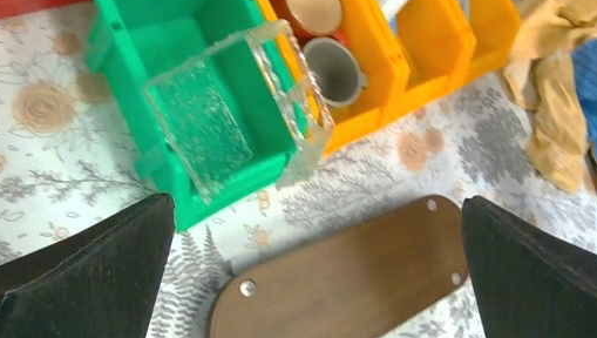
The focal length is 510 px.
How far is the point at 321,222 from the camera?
480 mm

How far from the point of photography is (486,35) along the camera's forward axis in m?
0.63

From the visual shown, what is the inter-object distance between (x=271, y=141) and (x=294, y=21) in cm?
11.0

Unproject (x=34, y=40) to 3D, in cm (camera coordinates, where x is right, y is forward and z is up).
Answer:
(-19.8, 38.3, 9.7)

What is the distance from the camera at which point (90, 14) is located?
409 millimetres

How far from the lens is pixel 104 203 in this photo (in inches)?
15.17

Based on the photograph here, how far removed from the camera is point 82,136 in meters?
0.39

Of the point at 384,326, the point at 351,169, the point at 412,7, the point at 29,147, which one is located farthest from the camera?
the point at 412,7

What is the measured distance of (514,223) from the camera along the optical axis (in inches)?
4.41

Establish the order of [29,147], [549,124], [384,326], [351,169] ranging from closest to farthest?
[29,147] < [384,326] < [351,169] < [549,124]

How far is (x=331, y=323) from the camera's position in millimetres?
430

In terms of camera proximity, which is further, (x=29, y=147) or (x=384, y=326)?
(x=384, y=326)

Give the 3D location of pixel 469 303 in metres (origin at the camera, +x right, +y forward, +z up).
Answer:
(0.190, 0.556, -0.148)

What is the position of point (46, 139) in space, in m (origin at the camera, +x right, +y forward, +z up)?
(-0.183, 0.374, 0.022)

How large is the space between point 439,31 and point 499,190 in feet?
0.72

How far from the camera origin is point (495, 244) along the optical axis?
0.12 metres

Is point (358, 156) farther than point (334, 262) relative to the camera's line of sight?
Yes

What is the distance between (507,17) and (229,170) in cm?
42.4

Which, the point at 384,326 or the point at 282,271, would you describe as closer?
the point at 282,271

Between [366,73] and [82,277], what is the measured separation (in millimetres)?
424

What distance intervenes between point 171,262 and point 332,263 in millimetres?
135

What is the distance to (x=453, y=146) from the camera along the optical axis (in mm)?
600

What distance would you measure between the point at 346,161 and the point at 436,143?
5.41 inches
